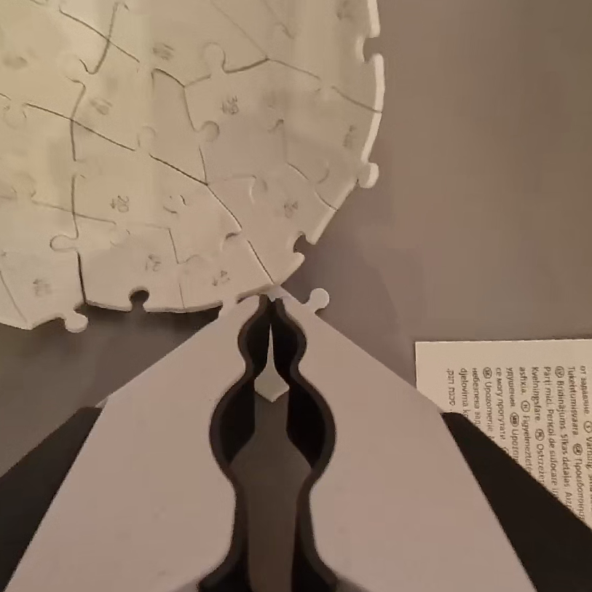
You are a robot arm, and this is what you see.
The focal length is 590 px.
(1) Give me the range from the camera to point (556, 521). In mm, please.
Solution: 76 millimetres.
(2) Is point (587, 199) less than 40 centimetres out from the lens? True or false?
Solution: True.
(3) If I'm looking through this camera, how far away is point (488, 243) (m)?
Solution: 0.168 metres.
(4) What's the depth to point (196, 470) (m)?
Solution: 0.081 metres.
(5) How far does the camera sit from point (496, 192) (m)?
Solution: 0.171 metres.
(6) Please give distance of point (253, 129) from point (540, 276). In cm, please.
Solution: 8.7 centimetres.
